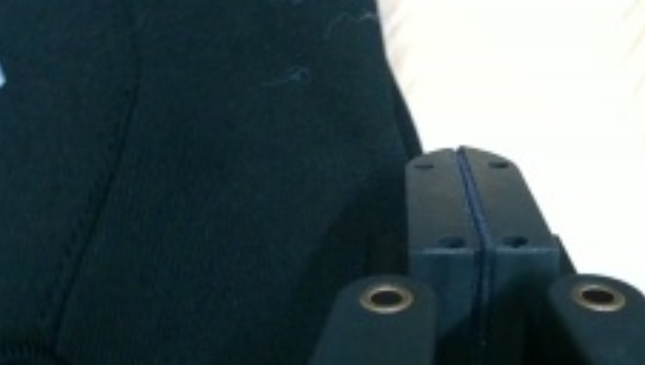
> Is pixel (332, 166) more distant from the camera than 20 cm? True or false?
False.
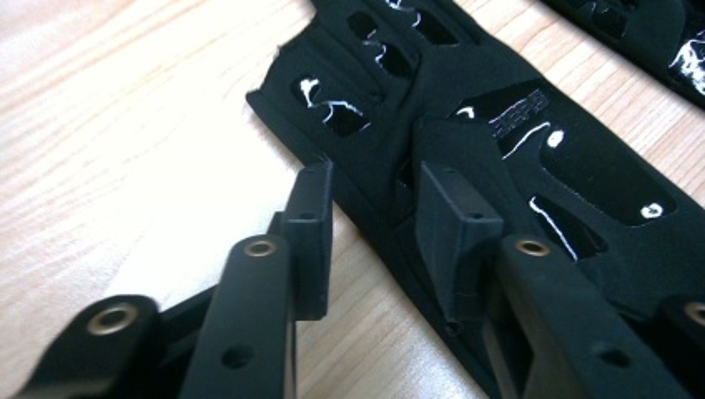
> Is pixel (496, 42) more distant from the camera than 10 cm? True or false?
True.
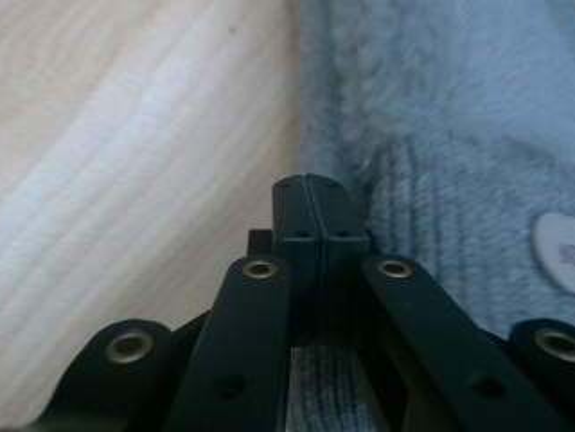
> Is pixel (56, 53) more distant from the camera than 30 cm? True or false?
False.
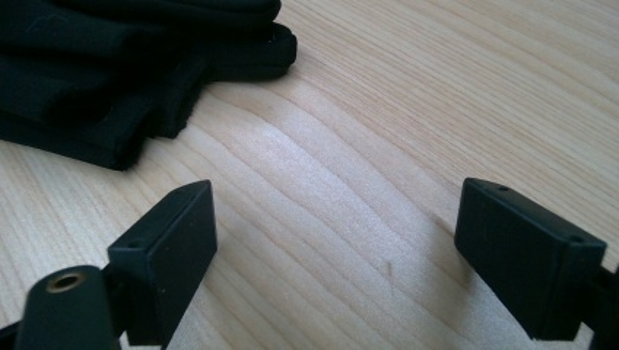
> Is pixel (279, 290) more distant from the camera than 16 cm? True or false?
False.
